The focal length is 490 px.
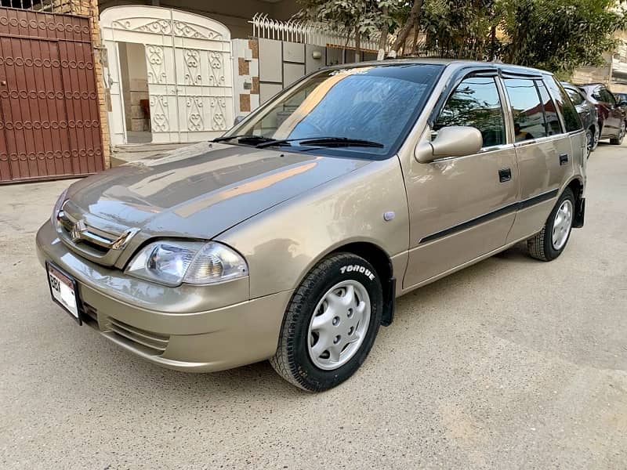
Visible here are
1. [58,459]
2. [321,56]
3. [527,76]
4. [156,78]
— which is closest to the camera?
[58,459]

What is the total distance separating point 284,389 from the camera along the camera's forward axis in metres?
2.57

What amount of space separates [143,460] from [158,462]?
64mm

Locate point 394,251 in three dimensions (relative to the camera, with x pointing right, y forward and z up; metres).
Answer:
(0.44, 2.70, -0.09)

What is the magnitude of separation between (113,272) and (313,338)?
99 cm

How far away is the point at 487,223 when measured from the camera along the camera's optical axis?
11.1ft

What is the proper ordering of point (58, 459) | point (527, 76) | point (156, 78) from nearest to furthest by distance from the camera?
point (58, 459) → point (527, 76) → point (156, 78)

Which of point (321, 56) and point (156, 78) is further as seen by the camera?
point (321, 56)

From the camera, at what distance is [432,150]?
2.79 m

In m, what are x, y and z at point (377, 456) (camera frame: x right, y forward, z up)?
(0.27, 2.11, -0.94)

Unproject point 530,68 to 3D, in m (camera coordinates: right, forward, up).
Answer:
(1.87, 4.27, 1.44)

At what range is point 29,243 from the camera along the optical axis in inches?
191

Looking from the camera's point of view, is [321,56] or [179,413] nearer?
[179,413]

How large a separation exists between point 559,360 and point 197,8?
14.9 m

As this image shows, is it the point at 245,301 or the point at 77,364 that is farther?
the point at 77,364

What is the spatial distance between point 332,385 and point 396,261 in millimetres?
751

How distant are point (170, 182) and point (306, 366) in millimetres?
1190

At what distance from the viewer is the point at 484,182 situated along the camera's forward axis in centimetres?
327

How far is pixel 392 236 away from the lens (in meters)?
2.66

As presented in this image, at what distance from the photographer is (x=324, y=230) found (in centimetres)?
231

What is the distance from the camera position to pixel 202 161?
299 cm

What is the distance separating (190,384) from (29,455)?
77cm

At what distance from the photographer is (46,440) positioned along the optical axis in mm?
2178
